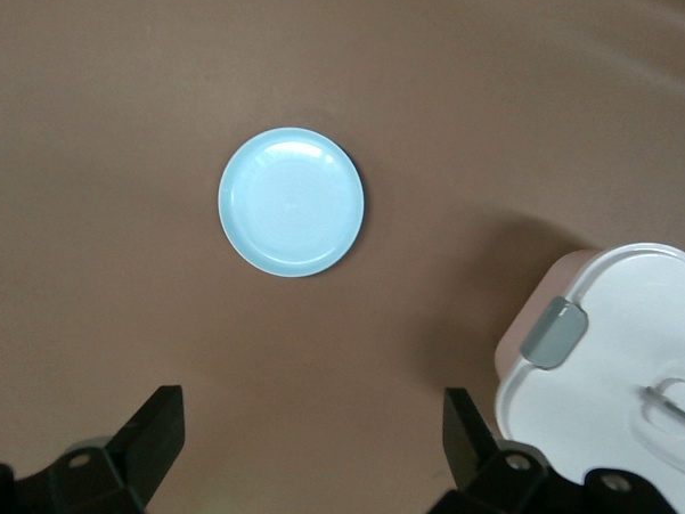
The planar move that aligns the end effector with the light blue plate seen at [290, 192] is 2.2 in left and 3.7 in up.
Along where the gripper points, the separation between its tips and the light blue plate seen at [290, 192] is 15.9 in.
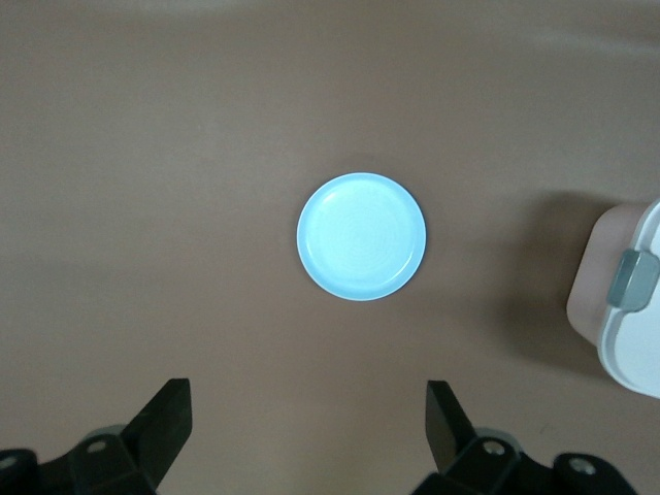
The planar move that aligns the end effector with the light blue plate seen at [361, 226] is 2.0 in right and 2.5 in up.
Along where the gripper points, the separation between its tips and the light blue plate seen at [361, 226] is 16.8 in.
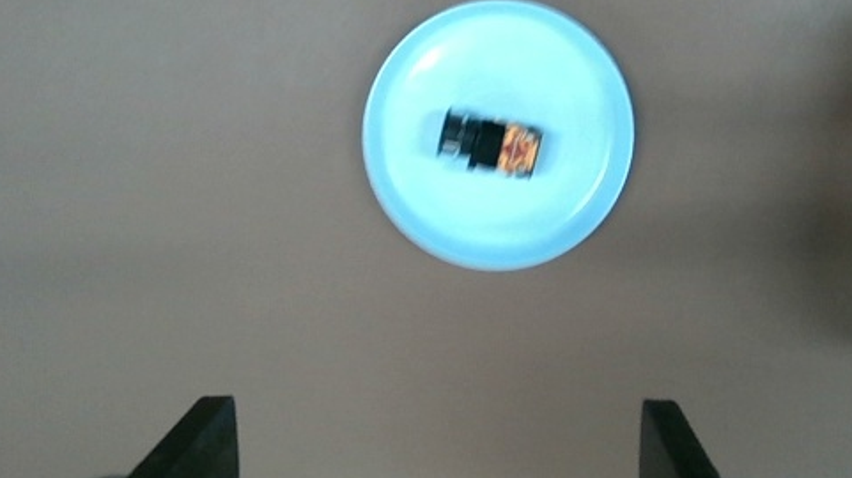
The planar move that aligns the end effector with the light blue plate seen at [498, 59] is 0.8 in right and 4.6 in up.
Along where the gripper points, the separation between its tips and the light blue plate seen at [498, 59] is 12.5 in.
